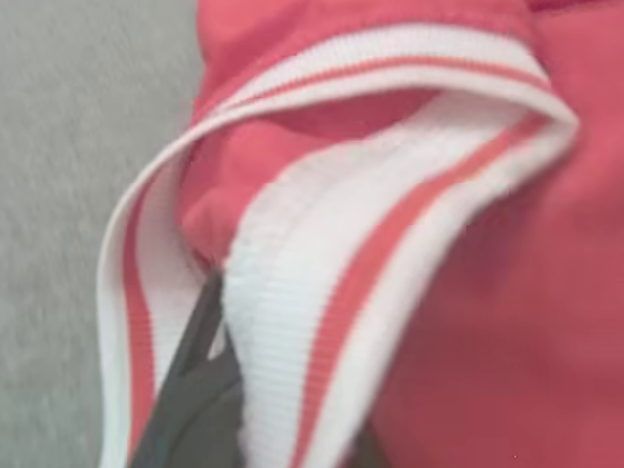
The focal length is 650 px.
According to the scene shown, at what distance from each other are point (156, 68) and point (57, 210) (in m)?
0.055

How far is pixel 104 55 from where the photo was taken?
18.2cm

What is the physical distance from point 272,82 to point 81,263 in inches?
2.20

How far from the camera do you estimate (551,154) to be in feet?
0.338

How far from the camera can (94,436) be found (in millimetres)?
108

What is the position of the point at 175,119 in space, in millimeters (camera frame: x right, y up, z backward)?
(-34, 29, -160)

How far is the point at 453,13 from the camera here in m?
0.114

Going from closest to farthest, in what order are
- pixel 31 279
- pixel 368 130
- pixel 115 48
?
pixel 368 130, pixel 31 279, pixel 115 48

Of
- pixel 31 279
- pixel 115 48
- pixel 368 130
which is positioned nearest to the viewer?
pixel 368 130

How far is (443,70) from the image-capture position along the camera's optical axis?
0.104 m

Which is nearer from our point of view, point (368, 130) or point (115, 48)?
point (368, 130)

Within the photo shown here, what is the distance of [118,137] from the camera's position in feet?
0.513

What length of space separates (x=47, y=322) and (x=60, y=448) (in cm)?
2.6

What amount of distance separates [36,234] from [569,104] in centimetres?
10.8

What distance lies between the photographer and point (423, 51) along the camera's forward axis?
10.8cm

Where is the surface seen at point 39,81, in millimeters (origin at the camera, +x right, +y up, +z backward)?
(-76, 43, -175)

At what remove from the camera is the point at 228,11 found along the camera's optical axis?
134mm

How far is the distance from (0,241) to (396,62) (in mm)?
91

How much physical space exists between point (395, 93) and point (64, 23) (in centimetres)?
13.6

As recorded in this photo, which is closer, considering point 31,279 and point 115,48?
point 31,279

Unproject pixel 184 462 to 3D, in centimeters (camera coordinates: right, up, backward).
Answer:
(-1.4, -2.5, -6.9)

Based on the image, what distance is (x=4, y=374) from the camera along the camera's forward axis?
11.6 cm

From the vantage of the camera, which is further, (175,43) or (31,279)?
(175,43)
